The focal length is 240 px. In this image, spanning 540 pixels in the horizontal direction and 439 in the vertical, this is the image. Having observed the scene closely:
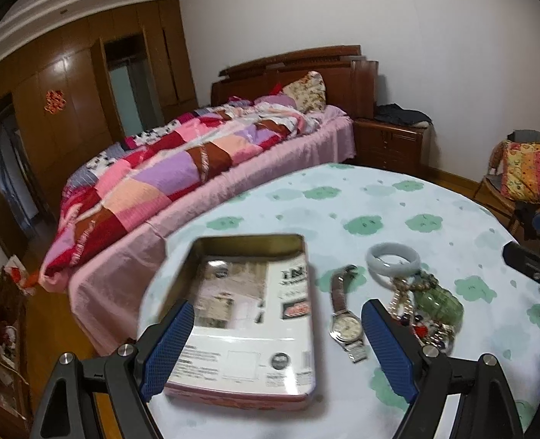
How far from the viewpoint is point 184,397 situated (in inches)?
6.31

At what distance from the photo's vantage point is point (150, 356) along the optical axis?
64 millimetres

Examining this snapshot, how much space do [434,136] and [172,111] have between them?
3242 millimetres

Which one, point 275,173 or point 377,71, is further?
point 377,71

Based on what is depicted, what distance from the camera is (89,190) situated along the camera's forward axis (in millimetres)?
1024

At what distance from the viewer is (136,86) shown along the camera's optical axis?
9.431 ft

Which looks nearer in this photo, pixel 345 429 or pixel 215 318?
pixel 345 429

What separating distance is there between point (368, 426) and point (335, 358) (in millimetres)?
79

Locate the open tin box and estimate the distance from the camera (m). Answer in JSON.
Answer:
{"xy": [244, 314], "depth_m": 0.250}

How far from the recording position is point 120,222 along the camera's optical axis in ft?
2.37

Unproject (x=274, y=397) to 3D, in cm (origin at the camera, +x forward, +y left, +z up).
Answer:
(13.3, -0.2, -12.6)

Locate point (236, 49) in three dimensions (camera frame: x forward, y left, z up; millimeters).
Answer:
(2298, 420, 2065)

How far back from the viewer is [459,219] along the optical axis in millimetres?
313

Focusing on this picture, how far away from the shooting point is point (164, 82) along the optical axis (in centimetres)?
272.6

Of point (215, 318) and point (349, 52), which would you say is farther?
point (349, 52)

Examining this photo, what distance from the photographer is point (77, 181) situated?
120.2 centimetres

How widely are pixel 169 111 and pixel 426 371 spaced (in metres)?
3.63

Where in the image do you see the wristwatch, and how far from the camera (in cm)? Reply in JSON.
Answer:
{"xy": [345, 318], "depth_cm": 23.0}

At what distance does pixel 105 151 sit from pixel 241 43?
6.258 feet
